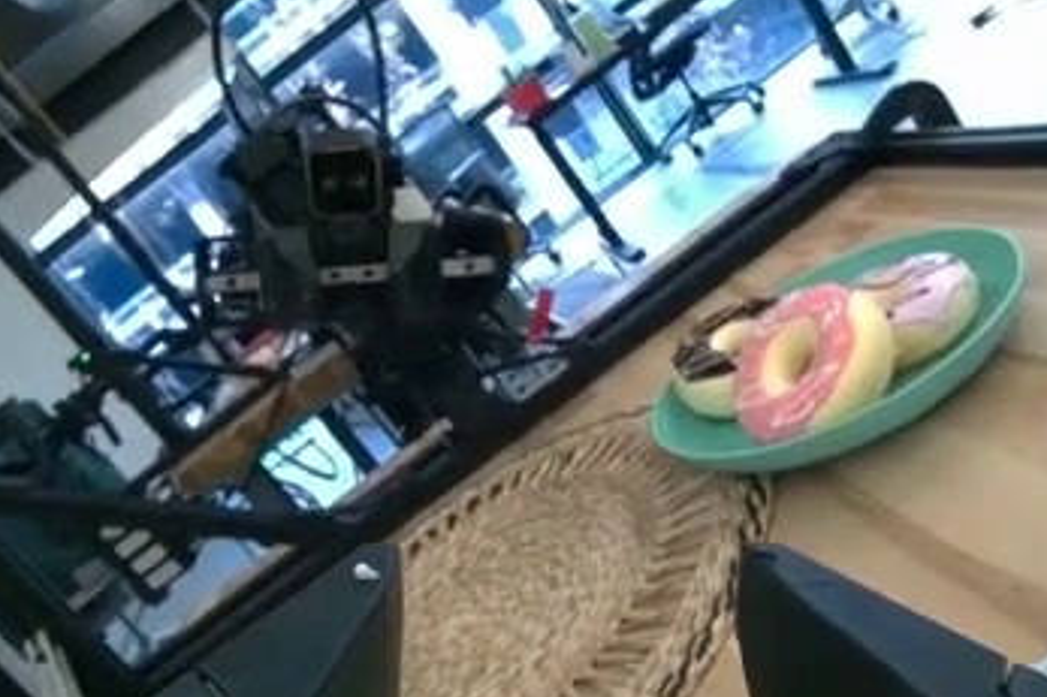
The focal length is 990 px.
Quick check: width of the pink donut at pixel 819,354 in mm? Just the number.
76
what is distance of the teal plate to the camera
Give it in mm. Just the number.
457
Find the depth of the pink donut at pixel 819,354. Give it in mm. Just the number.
462
